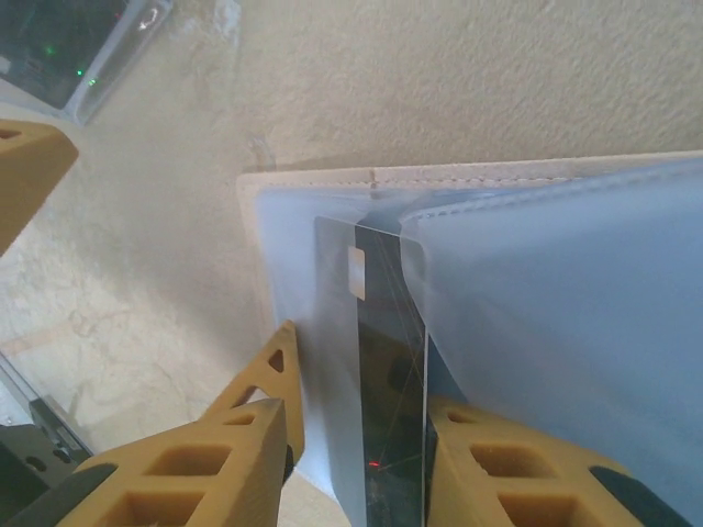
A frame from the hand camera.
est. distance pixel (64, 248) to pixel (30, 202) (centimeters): 15.5
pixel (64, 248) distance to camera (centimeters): 28.0
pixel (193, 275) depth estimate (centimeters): 18.0
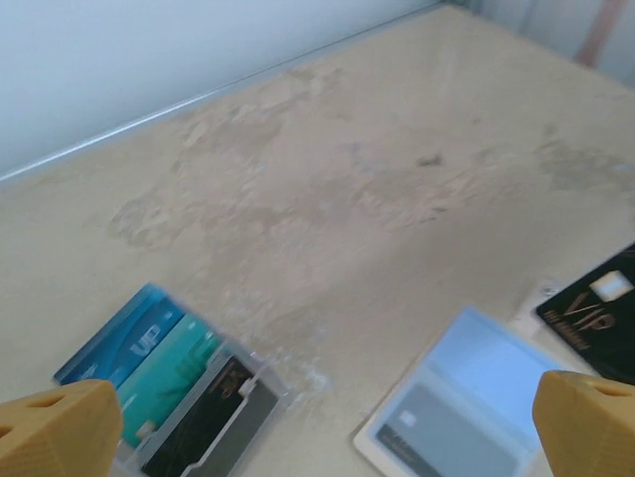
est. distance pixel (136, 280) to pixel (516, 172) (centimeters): 41.8
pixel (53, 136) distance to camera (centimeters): 58.6
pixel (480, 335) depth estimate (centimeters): 34.9
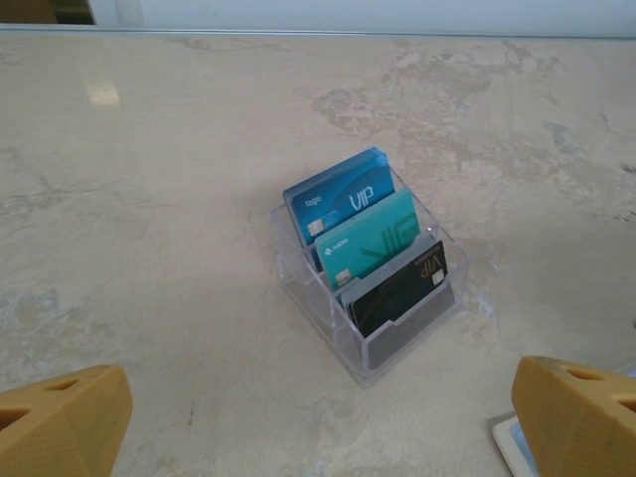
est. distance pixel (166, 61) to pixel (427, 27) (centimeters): 43.5
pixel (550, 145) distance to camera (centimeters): 43.2
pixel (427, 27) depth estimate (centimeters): 63.9
